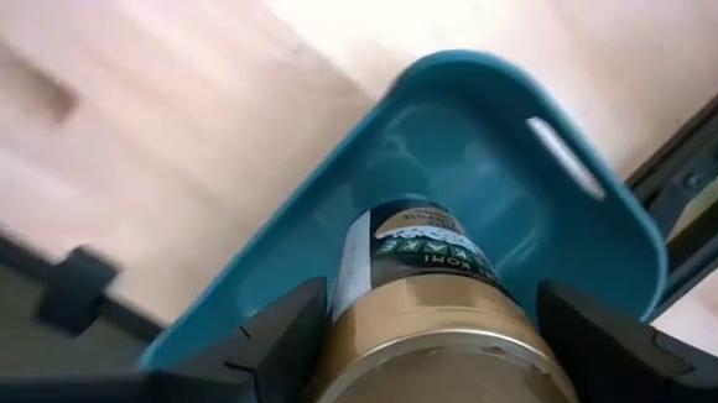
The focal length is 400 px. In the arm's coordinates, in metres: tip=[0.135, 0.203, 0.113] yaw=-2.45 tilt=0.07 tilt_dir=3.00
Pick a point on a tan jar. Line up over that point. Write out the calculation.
Tan jar: at (426, 334)
Going straight down, the gripper lands at: (438, 292)
Error right in the image ≈ -0.008 m
Error up in the image ≈ 0.016 m, after correcting for the viewing angle (in raw pixels, the point is below the landing spot)
Image right, in the arm's axes = (cos(yaw), sin(yaw)) = (cos(-2.45), sin(-2.45)) = (-0.770, -0.638)
Image up, in the arm's axes = (-sin(yaw), cos(yaw)) = (0.638, -0.770)
Move = error right × image right + error up × image up = -0.008 × (-0.770, -0.638) + 0.016 × (0.638, -0.770) = (0.016, -0.007) m
Goal = tip + move = (0.135, 0.203) + (0.016, -0.007) = (0.151, 0.196) m
Distance to move = √(0.016² + (-0.007)²) = 0.017 m
Lined up before moving (within 0.02 m)? 0.017 < 0.02, so yes
